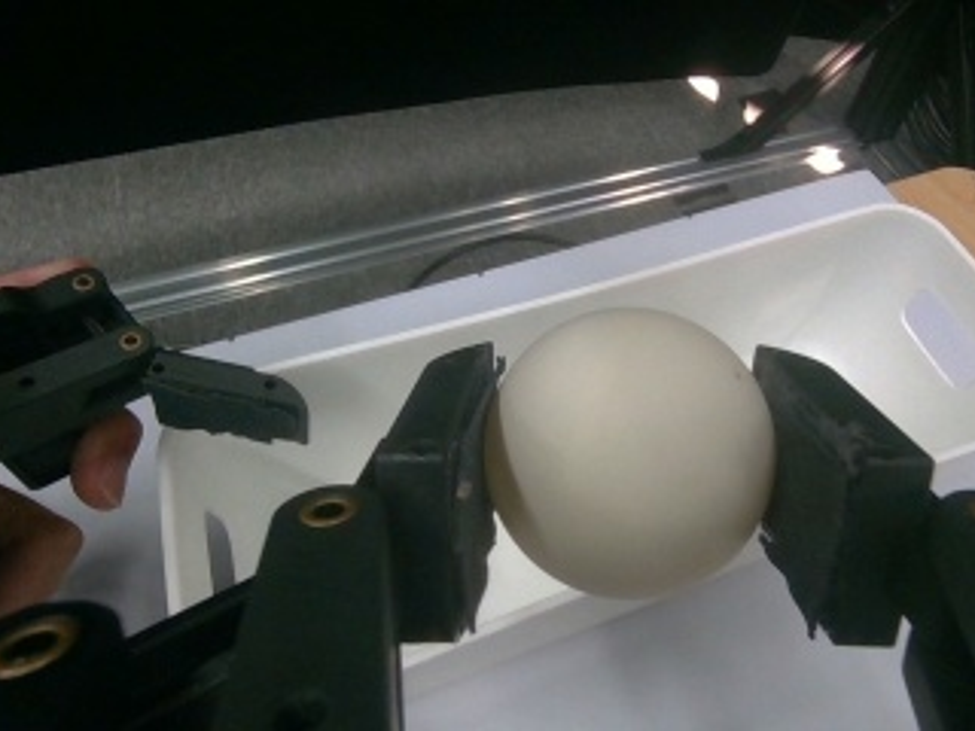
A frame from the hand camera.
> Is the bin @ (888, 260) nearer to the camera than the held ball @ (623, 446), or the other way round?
held ball
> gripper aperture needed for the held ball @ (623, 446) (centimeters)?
3.7
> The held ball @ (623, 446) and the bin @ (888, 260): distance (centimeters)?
23.3
